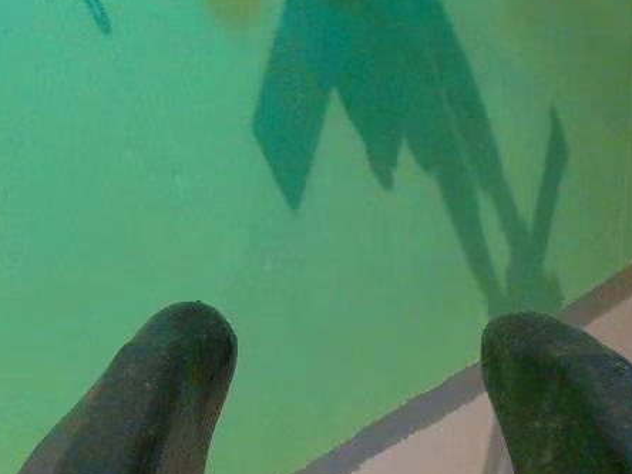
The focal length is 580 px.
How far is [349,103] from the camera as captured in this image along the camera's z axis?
0.257 meters

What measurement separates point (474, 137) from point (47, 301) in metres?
0.216

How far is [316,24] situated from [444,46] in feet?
0.232

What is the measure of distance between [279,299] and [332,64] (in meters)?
0.105

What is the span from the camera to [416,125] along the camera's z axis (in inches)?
11.02

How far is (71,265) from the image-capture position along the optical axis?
21.3 cm

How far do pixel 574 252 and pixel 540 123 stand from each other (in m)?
0.104

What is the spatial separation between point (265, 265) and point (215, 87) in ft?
0.257

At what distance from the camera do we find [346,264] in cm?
28.1

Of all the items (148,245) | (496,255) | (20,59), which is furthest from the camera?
(496,255)

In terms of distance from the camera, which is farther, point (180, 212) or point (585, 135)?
point (585, 135)

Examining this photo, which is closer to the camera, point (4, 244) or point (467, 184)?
point (4, 244)

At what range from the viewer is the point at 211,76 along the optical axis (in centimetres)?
22.2

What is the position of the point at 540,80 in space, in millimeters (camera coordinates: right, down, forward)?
(121, -84, 319)

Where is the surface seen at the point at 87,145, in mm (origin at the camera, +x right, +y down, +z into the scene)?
(-80, -32, 205)

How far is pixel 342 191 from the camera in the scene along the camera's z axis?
0.268m

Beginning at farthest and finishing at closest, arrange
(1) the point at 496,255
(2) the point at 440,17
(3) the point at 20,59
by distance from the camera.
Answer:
1. (1) the point at 496,255
2. (2) the point at 440,17
3. (3) the point at 20,59

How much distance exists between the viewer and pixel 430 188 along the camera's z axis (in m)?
0.297

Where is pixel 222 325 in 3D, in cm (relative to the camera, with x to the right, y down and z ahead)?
(-1.5, 1.4, 9.4)

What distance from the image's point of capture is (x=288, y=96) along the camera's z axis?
0.240 meters

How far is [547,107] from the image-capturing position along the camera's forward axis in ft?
1.077

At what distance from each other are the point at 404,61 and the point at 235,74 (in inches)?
3.24

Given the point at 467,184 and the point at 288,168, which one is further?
the point at 467,184
